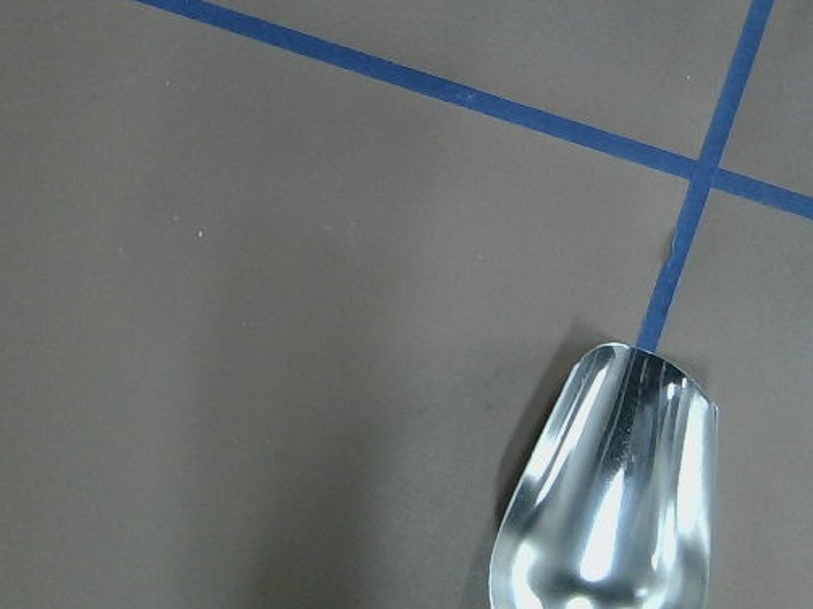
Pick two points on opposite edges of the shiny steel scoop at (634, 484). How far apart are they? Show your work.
Real span ≈ 8.9 cm
Edge pixels: (521, 479), (711, 489)
Apparent span = √((711 − 521)² + (489 − 479)²) = 190 px
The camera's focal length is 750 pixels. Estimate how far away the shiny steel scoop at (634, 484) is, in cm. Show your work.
Depth = focal length × real span / apparent span = 750 × 8.9 / 190 = 35.1 cm
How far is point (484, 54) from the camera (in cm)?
35.6
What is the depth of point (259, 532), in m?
0.360
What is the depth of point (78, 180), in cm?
35.5
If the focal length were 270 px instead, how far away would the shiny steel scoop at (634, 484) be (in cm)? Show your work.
Depth = focal length × real span / apparent span = 270 × 8.9 / 190 = 12.6 cm
